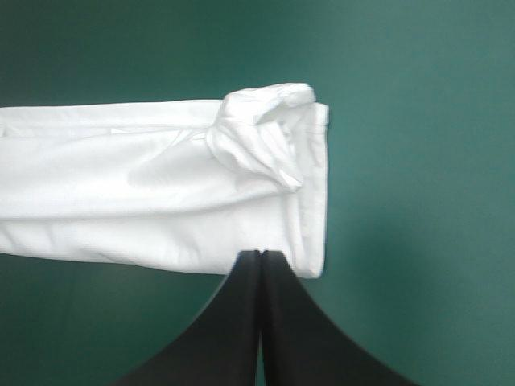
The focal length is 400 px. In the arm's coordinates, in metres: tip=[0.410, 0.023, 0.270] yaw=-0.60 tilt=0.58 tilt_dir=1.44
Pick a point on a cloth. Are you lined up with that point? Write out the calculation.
Cloth: pixel (178, 185)
Where the gripper would land: (326, 255)
Offset right in the picture: about -0.124 m
Offset up in the picture: about 0.054 m
Picture right, in the arm's axes = (cos(yaw), sin(yaw)) = (cos(-0.60), sin(-0.60)) = (0.825, -0.565)
Picture up, in the arm's axes = (-sin(yaw), cos(yaw)) = (0.565, 0.825)
Move = offset right * picture right + offset up * picture up = -0.124 * (0.825, -0.565) + 0.054 * (0.565, 0.825) = (-0.072, 0.115) m
Target = tip + move = (0.410, 0.023) + (-0.072, 0.115) = (0.338, 0.138) m
Length of the move = sqrt((-0.072)^2 + 0.115^2) = 0.136 m
Lined up (within 0.02 m)? 0.136 >= 0.02, so no
